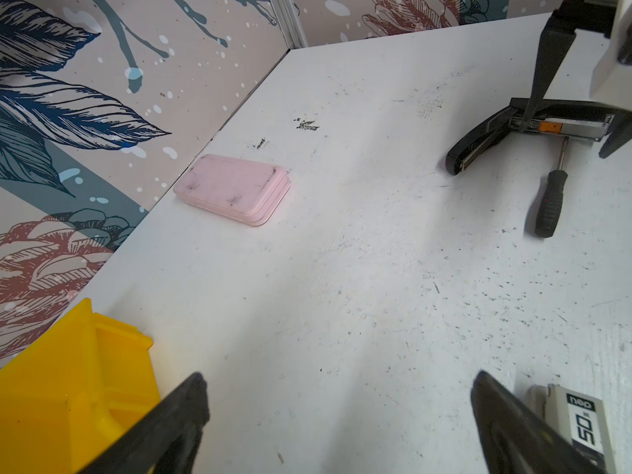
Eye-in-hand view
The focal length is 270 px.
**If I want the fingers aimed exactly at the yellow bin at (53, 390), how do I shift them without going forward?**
left by 30.4 cm; down by 18.5 cm

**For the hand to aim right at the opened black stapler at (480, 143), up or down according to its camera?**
up

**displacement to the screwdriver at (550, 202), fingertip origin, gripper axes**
right by 20.0 cm; up by 0.0 cm; forward by 16.5 cm

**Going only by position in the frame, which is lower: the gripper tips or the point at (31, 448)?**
the point at (31, 448)

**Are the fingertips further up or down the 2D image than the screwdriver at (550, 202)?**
down

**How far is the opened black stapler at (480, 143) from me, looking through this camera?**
30.5 cm

